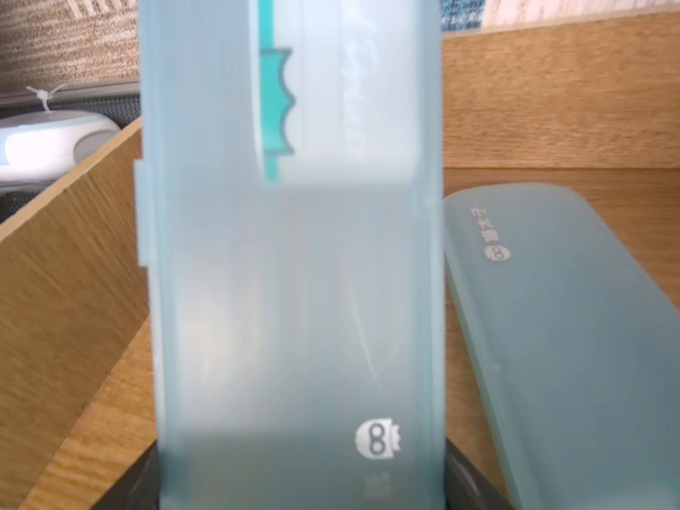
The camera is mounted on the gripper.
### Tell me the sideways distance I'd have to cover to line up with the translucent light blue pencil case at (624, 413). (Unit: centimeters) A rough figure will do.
10 to the right

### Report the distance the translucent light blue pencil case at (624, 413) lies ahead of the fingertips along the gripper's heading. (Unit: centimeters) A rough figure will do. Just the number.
1

